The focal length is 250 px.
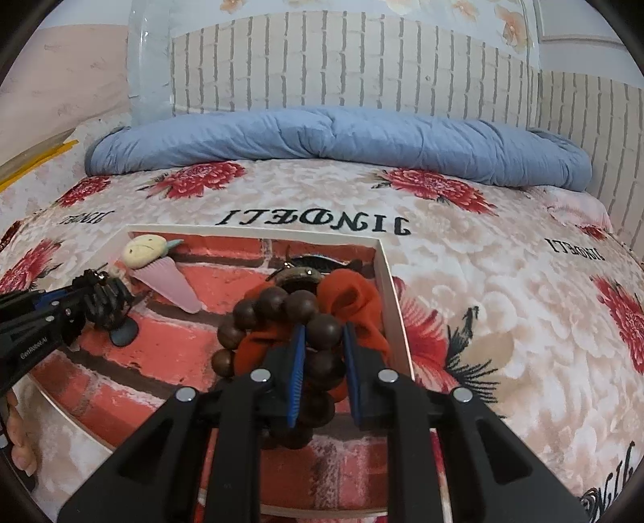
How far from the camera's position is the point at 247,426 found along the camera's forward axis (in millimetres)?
53

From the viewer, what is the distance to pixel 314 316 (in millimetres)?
116

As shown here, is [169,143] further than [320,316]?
Yes

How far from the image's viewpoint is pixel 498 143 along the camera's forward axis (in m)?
0.544

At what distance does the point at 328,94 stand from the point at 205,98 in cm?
56.1

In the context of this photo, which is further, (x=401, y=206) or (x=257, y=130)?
(x=257, y=130)

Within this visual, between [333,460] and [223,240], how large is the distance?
9.21 inches

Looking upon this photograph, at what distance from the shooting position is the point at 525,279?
240mm

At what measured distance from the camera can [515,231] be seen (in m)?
0.351

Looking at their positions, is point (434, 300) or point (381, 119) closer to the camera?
point (434, 300)

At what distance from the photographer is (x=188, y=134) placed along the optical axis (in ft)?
1.951

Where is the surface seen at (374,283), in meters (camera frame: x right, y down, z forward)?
(0.050, 0.019, 0.237)

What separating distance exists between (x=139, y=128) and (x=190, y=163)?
1.257 feet

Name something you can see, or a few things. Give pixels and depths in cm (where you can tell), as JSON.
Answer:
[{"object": "orange fabric scrunchie", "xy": [350, 297], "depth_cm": 12.7}, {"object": "brown wooden bead bracelet", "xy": [273, 305]}]

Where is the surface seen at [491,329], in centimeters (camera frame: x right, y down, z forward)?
(16.0, 6.2, 19.1)

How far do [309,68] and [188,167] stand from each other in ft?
2.110

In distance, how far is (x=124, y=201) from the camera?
42.6cm

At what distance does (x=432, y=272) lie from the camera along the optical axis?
0.261 meters
